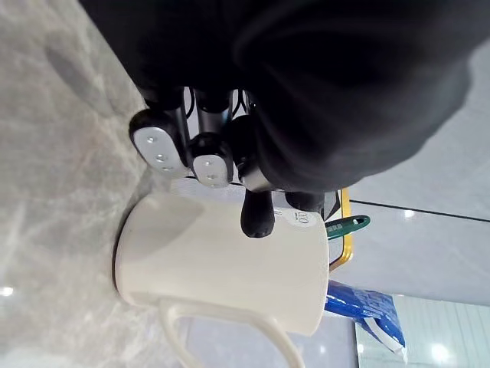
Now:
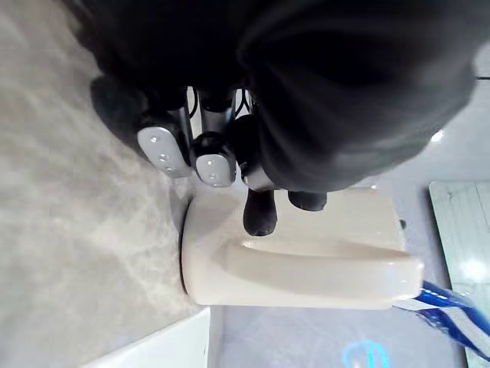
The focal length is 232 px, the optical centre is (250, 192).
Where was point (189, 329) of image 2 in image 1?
out of view
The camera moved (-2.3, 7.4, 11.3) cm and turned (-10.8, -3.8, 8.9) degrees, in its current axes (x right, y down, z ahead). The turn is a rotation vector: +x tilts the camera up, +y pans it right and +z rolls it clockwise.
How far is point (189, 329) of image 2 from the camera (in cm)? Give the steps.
Same point in image 1: out of view, so can't triangulate
Depth ≈ 16.5 cm
